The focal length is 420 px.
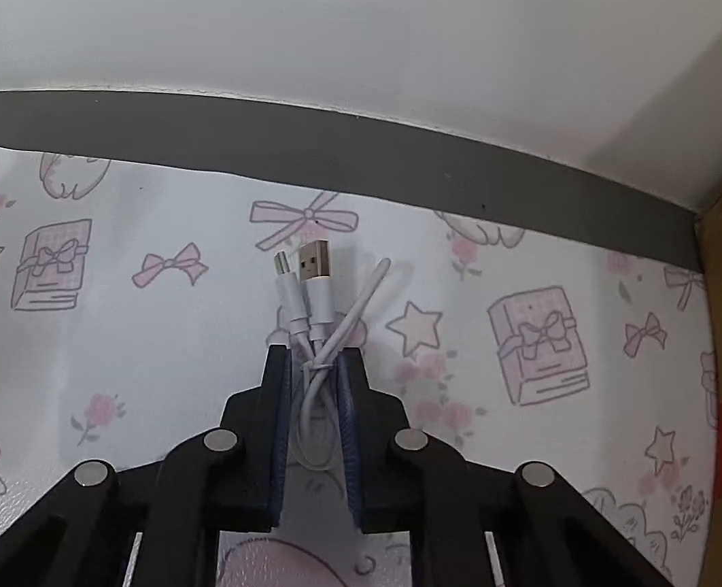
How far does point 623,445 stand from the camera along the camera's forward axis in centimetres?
13.7

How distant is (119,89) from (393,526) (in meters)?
0.240

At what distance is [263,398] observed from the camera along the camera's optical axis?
0.097 metres

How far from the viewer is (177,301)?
0.469ft

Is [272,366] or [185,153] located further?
[185,153]

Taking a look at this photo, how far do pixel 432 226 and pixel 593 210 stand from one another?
90mm

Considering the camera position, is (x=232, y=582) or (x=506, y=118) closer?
(x=232, y=582)

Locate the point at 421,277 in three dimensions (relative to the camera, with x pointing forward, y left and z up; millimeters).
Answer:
(158, -23, 6)

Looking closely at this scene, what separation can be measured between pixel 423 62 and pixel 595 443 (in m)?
0.170

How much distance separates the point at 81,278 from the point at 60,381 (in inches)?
1.72

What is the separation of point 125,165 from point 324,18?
113mm

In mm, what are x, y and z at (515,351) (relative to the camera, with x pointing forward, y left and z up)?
(150, -58, -22)

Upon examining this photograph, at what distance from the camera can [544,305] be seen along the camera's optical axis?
15.9 centimetres

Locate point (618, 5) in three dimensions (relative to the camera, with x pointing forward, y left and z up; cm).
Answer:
(11.2, -10.7, 10.7)

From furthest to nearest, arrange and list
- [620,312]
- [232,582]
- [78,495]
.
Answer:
[620,312], [232,582], [78,495]

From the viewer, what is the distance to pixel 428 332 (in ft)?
0.490

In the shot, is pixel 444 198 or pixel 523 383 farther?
pixel 444 198

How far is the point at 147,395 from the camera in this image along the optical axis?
12.8cm

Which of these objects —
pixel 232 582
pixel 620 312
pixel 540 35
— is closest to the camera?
pixel 232 582

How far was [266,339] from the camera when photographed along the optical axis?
0.464 feet

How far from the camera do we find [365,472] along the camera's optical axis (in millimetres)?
79

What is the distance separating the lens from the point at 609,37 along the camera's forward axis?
4.97 inches

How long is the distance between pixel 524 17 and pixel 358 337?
0.140 m
